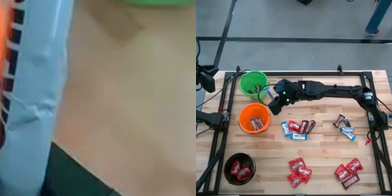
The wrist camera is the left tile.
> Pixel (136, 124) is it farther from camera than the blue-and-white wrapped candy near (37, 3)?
Yes.
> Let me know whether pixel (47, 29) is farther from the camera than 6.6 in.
No.
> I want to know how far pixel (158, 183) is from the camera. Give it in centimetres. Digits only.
31.1
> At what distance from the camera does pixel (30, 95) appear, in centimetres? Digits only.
7.6
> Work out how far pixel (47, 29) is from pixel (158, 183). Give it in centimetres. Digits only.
25.0
